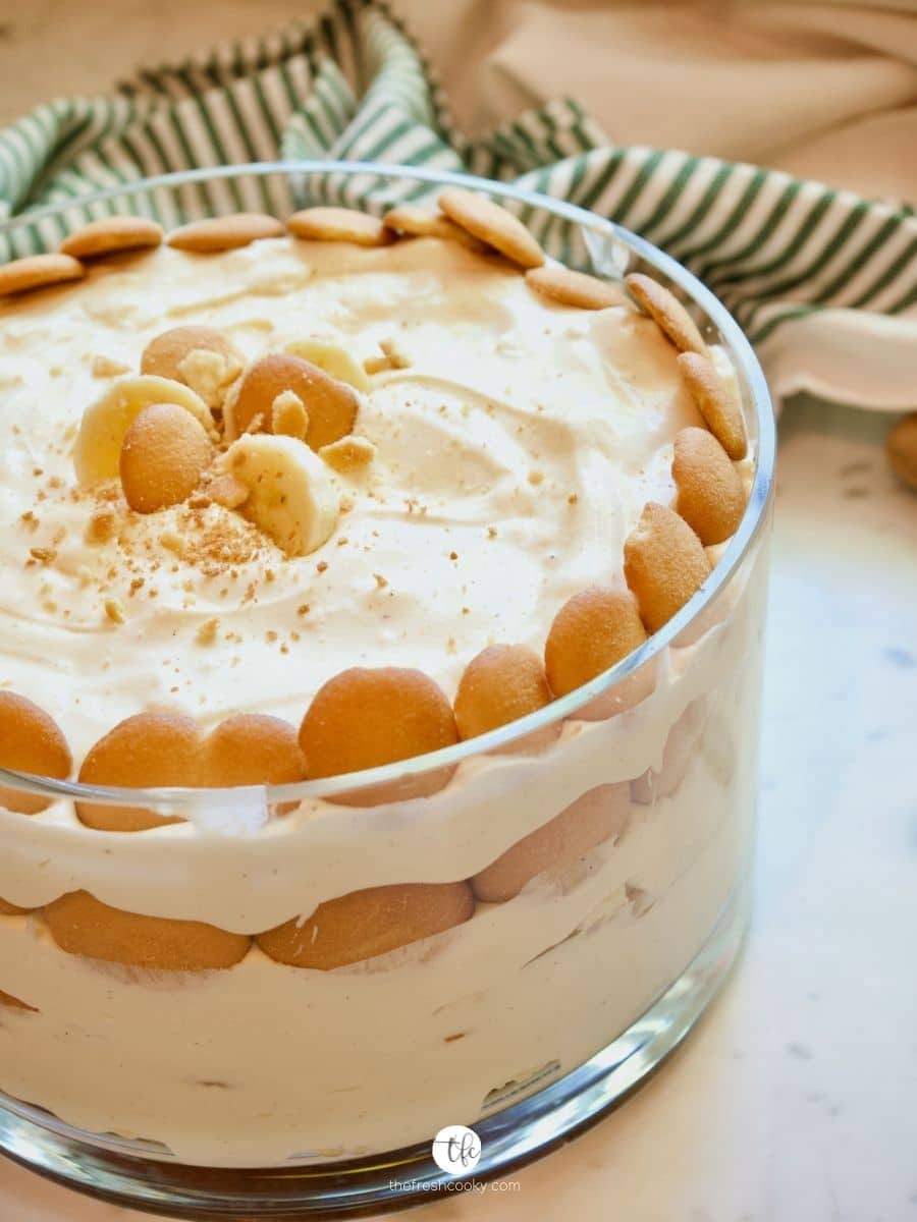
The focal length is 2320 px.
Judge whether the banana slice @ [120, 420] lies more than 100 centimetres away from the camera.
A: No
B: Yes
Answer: A
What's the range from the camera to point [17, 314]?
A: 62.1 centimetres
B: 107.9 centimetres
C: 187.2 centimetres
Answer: A
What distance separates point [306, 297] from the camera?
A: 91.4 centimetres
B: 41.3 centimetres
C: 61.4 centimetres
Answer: C
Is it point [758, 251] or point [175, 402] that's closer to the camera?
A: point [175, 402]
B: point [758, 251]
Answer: A
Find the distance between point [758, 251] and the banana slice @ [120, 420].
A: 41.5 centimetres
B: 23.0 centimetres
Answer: B
